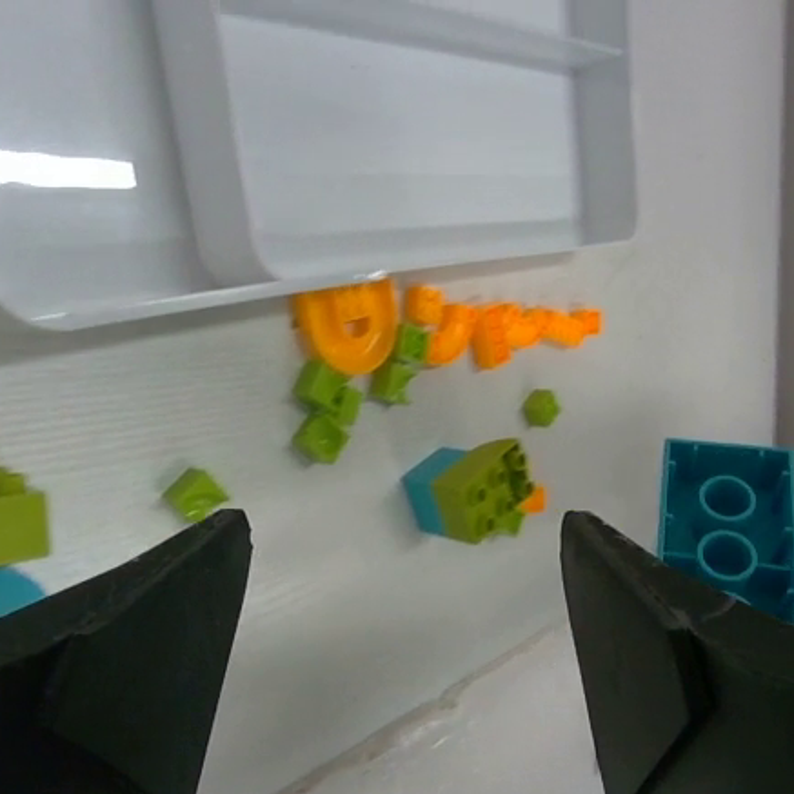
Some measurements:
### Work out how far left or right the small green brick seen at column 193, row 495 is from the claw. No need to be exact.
My estimate is 8 cm left.

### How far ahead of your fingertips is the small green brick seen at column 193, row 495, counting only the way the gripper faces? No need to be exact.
About 7 cm.

